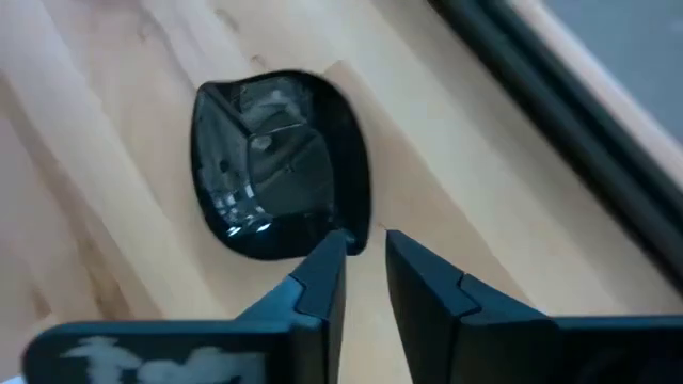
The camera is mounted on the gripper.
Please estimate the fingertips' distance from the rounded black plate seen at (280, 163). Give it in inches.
2.9 inches
